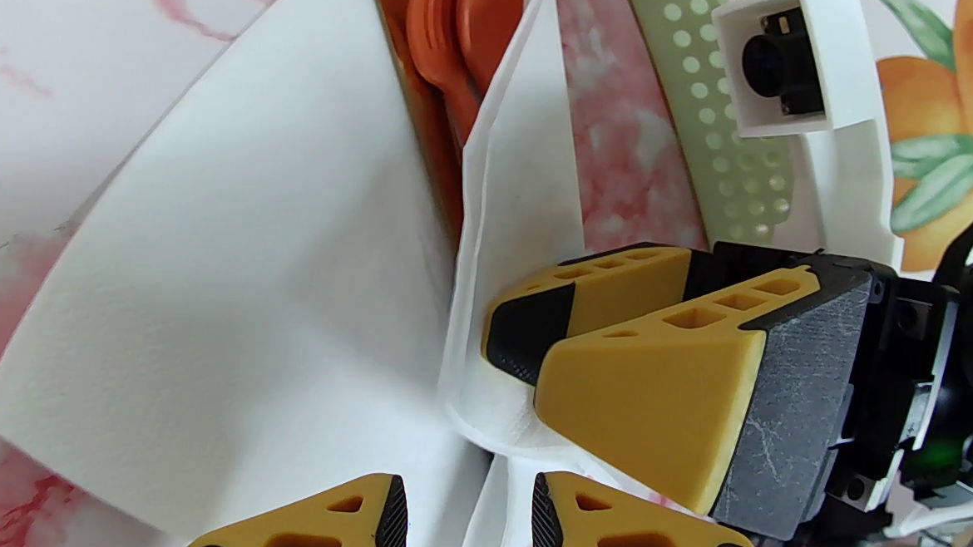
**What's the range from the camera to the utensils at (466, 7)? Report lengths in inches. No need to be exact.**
6 in

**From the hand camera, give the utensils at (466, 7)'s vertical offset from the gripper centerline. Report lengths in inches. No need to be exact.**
3 in up

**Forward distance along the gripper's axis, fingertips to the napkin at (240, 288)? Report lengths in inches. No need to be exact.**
1 in

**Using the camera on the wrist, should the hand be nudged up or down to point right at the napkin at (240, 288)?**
up

